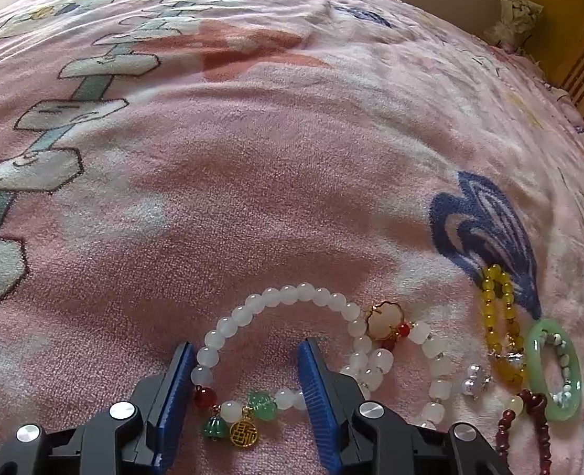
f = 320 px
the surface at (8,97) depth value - 157 mm
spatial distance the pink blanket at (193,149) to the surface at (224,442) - 133 mm
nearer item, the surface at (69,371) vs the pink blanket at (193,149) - The surface at (69,371)
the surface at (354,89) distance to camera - 240 mm
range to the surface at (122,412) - 63 mm
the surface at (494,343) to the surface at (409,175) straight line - 112 mm
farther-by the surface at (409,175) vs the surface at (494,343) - 47 mm
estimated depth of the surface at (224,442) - 89 mm
